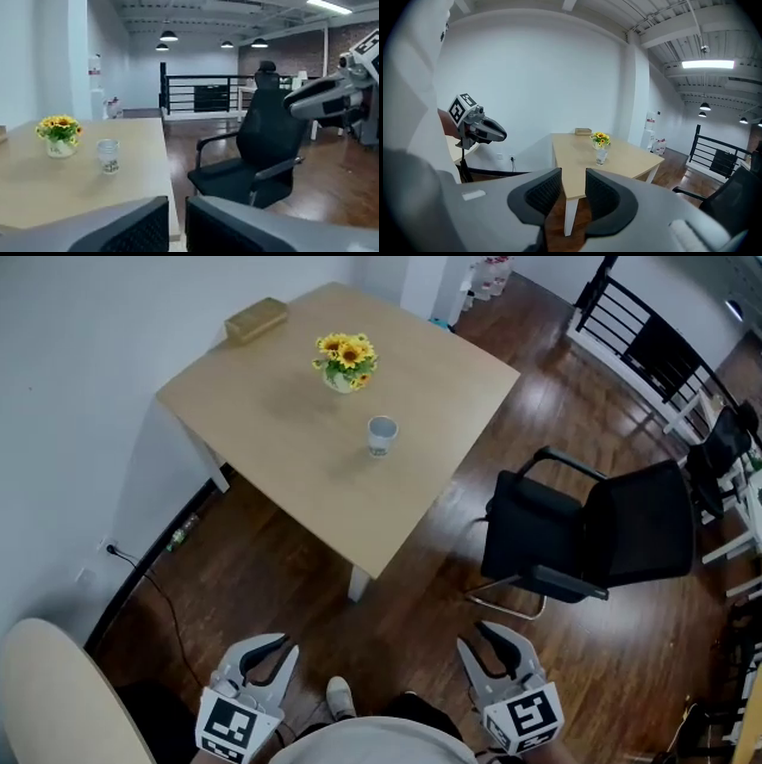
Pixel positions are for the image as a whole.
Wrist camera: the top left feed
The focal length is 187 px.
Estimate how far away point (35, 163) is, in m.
0.640
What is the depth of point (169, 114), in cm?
412.7
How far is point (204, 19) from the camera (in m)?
5.202
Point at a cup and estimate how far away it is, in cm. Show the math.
Position in the image: (109, 155)
Edge pixels: (108, 139), (108, 173)
Span in pixels = 173 - 139 = 34 px
Real span ~ 11.3 cm
Distance from the camera = focal length * real span / span in pixels = 187 * 11.3 / 34 = 62.1 cm
